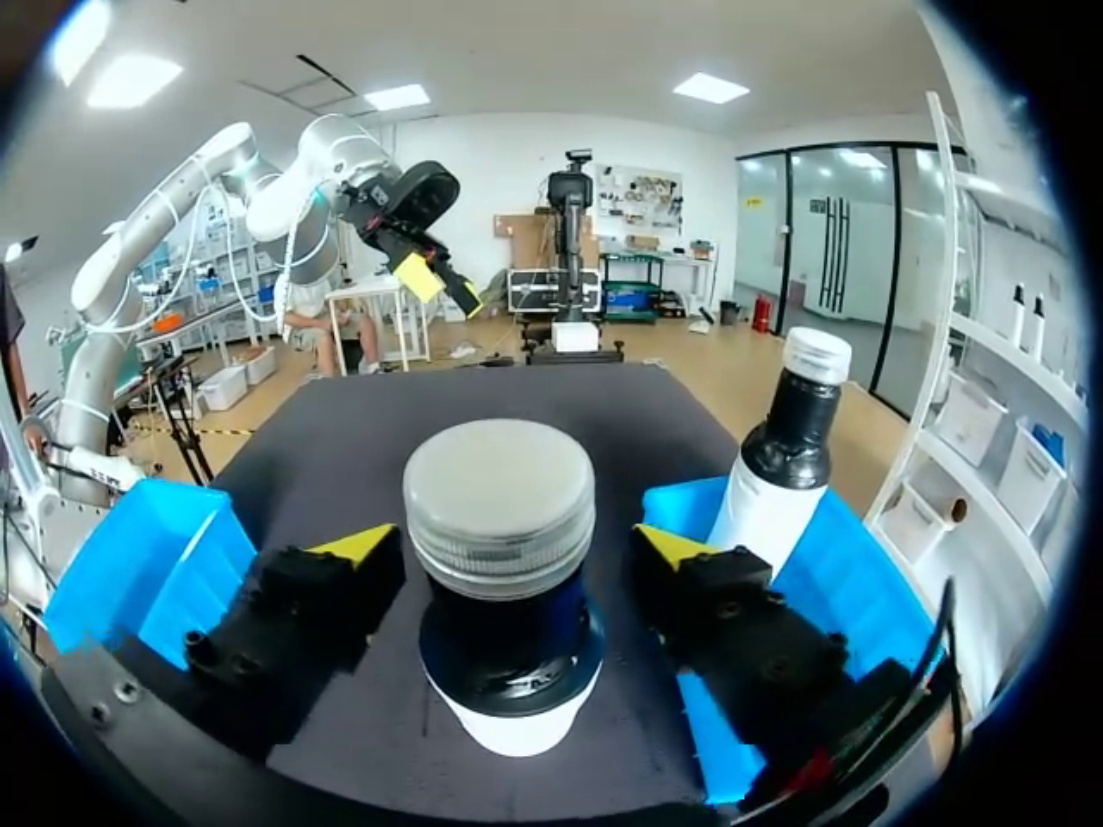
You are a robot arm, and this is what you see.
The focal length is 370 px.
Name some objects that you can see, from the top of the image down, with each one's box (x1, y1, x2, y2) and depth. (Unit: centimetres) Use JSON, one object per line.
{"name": "white pegboard", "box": [591, 162, 684, 236], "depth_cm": 382.1}
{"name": "cardboard box", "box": [495, 214, 598, 269], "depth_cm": 378.2}
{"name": "red fire extinguisher", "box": [751, 296, 772, 333], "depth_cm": 359.8}
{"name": "black and white bottle", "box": [708, 327, 851, 575], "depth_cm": 16.1}
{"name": "white storage bin", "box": [245, 346, 276, 386], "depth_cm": 250.9}
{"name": "white storage bin", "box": [200, 365, 248, 412], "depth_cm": 204.8}
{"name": "black and white bottle", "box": [403, 420, 605, 758], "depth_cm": 5.7}

